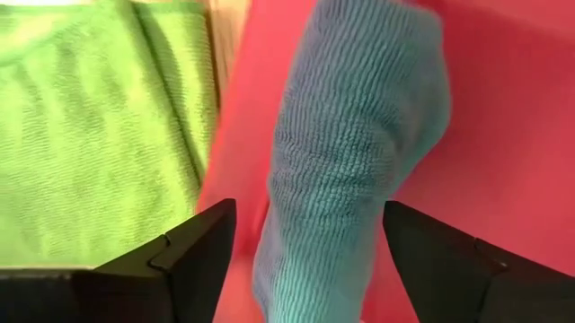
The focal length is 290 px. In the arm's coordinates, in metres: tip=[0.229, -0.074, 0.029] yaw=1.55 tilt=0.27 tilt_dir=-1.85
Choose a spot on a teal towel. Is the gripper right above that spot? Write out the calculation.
Teal towel: pixel (350, 152)
Where the gripper would land: (316, 215)
Error right in the image ≈ 0.011 m
Error up in the image ≈ 0.025 m
Image right, in the arm's axes = (cos(yaw), sin(yaw)) = (cos(1.55), sin(1.55)) = (0.021, 1.000)
Image up, in the arm's axes = (-sin(yaw), cos(yaw)) = (-1.000, 0.021)
Move = error right × image right + error up × image up = 0.011 × (0.021, 1.000) + 0.025 × (-1.000, 0.021) = (-0.025, 0.012) m
Goal = tip + move = (0.229, -0.074) + (-0.025, 0.012) = (0.204, -0.062) m
Distance to move = √((-0.025)² + 0.012²) = 0.028 m
Lined up (within 0.02 m)? 0.028 ≥ 0.02, so no
